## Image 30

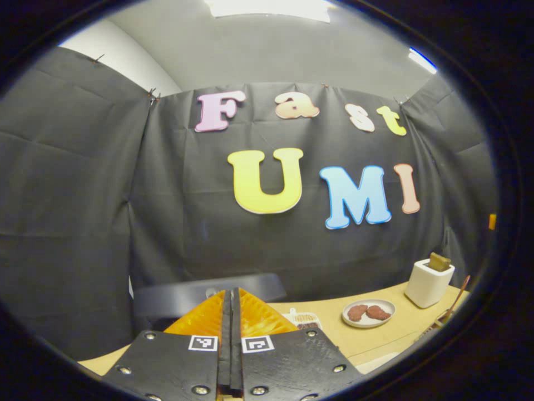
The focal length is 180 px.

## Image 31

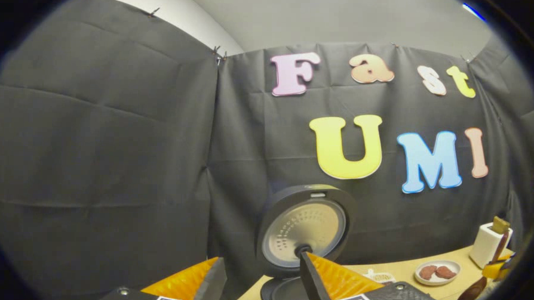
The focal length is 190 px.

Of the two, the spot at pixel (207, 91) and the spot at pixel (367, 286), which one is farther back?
the spot at pixel (207, 91)

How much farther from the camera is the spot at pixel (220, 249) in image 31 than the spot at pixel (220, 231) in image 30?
14.4 cm

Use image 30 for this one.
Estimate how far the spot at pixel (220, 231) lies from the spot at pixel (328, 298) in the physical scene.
70.2 cm

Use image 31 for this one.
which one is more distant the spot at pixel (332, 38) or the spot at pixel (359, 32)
the spot at pixel (332, 38)

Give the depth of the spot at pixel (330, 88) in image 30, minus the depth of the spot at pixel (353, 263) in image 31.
28.5 cm

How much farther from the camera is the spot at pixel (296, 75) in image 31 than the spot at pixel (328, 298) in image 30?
35.0 cm

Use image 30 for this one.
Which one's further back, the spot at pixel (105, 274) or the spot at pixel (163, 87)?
the spot at pixel (163, 87)

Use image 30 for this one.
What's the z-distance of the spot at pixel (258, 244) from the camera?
80.2 cm

